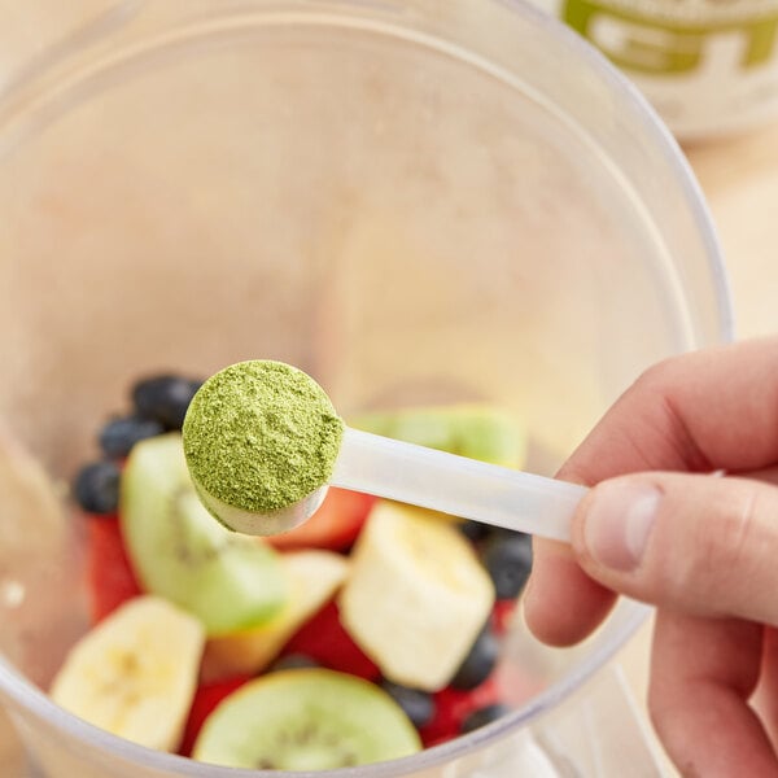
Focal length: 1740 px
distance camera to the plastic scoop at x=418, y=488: 329 millimetres
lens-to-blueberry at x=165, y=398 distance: 457 millimetres
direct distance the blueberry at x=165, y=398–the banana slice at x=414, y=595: 84 millimetres
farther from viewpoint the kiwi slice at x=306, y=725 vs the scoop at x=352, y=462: the kiwi slice
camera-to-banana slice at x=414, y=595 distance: 438 millimetres
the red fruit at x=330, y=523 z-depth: 455 millimetres
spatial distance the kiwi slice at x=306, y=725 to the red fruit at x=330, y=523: 55 millimetres
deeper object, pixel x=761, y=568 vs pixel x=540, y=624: pixel x=540, y=624
